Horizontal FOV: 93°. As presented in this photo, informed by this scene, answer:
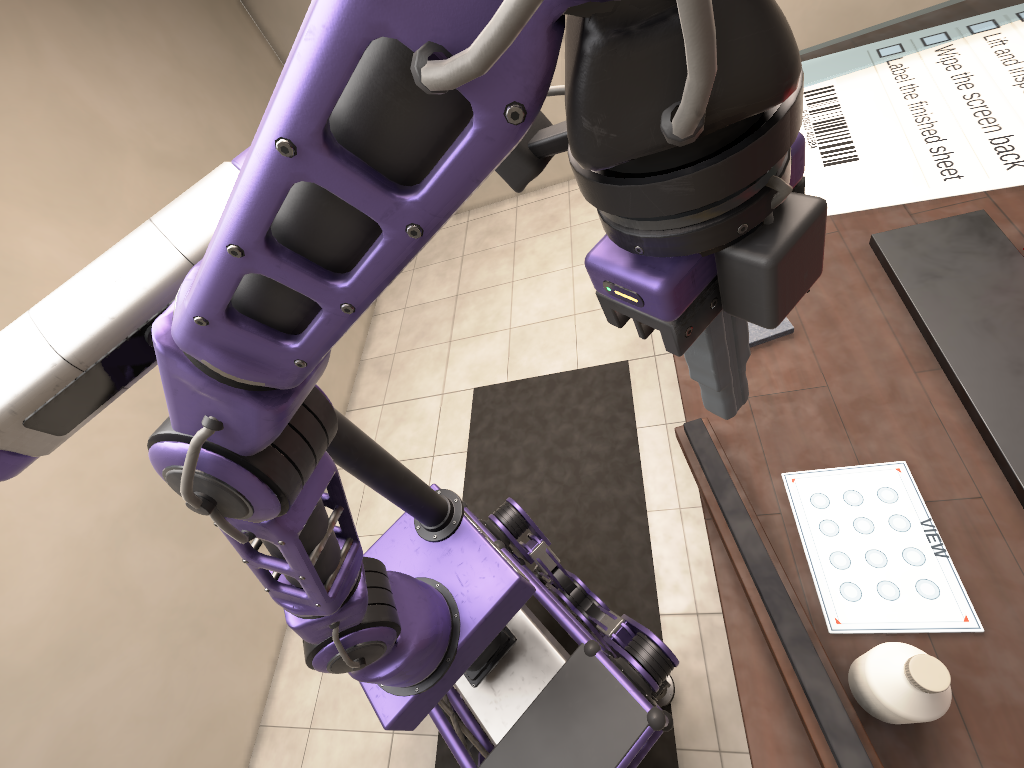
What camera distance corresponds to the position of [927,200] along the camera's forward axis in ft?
3.04

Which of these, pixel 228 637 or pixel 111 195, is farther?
pixel 228 637

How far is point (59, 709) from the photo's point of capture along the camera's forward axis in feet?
3.66

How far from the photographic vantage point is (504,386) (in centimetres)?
201.7

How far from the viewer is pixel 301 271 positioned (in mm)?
177

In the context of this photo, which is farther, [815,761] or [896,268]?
[896,268]

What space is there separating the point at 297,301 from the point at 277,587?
1.221ft

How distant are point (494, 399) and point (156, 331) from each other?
1.78 meters

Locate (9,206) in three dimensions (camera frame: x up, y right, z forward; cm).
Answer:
(43.2, -122.2, 118.7)

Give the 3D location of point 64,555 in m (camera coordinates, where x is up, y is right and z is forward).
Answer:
(-0.412, -1.076, 1.173)

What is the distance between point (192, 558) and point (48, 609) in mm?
357

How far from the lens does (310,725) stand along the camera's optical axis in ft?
5.02

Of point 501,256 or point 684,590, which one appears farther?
point 501,256

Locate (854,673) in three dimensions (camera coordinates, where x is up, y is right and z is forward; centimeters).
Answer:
(-33.0, 39.0, 55.6)

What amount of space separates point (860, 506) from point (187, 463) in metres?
0.79

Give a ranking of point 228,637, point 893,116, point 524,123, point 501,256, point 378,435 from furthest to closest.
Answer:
point 501,256 → point 378,435 → point 228,637 → point 893,116 → point 524,123

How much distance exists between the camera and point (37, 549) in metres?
1.13

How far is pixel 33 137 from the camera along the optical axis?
1.26 metres

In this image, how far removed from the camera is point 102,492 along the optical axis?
1.27 meters

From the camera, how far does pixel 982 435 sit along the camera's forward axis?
679 mm

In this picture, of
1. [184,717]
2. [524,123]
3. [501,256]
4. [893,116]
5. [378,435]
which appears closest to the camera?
[524,123]

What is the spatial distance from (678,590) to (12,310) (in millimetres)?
1836

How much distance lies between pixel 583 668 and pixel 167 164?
6.296 feet
